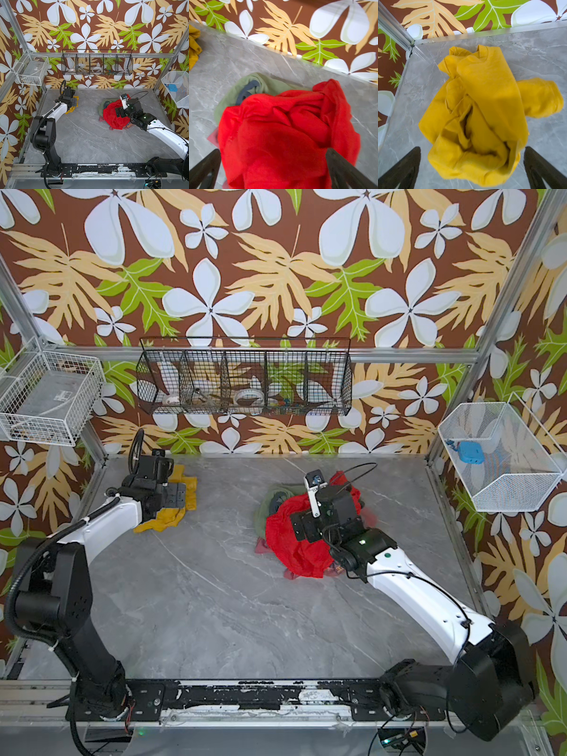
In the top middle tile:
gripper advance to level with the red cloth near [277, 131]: 57 mm
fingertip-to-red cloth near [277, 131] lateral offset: 9 mm to the right
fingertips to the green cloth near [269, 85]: 172 mm
